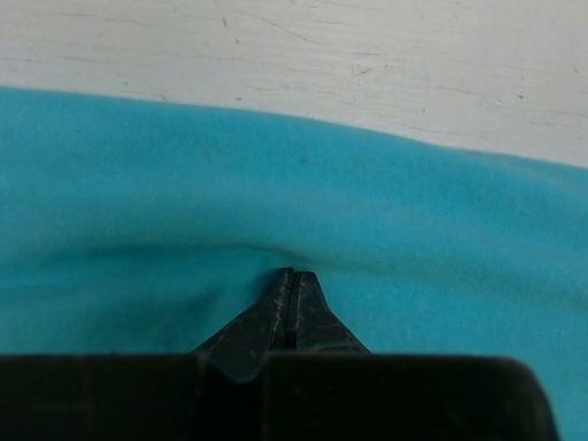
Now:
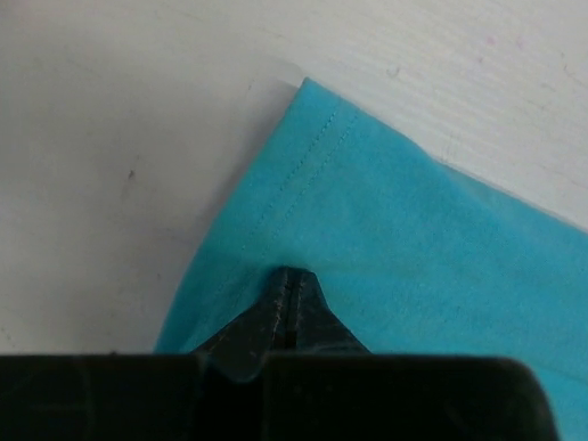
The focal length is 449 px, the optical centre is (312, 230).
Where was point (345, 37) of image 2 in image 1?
out of view
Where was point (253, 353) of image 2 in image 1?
on the gripper
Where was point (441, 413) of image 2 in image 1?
on the gripper
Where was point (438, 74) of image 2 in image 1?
out of view
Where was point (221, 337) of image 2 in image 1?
on the gripper
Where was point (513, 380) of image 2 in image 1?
on the gripper
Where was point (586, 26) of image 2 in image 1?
out of view
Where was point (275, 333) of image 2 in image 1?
on the gripper
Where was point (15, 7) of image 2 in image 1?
out of view
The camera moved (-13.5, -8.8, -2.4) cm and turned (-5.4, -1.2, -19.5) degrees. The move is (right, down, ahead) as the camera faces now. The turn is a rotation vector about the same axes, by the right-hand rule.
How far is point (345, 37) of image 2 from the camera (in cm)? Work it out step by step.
Same point in image 1: out of view, so can't triangulate
Depth by eye ≈ 14.9 cm
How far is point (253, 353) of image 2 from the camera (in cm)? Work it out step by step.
Same point in image 1: it moves with the camera, so can't triangulate
Depth by eye ≈ 8.1 cm
